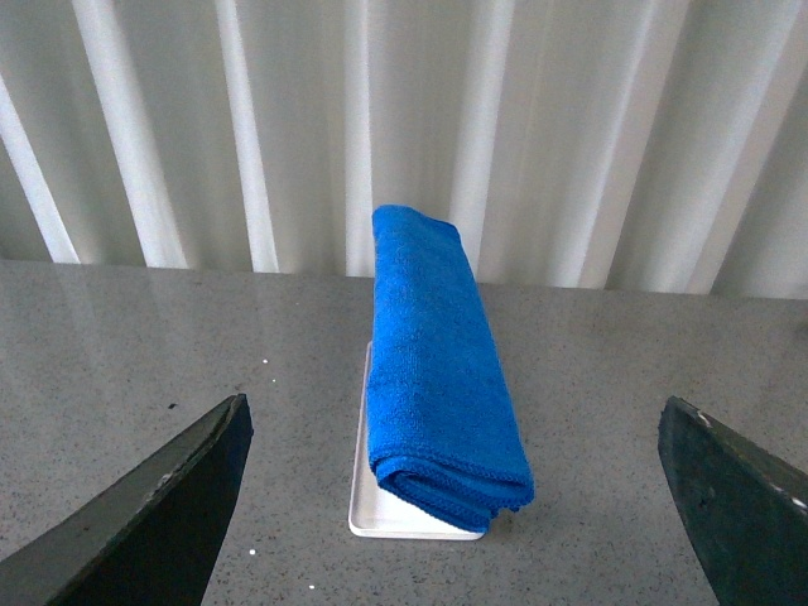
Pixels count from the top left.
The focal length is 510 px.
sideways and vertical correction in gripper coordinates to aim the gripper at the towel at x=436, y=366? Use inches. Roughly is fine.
Right 1 inch, then down 5 inches.
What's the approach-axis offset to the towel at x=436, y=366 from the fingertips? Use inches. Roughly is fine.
8 inches.
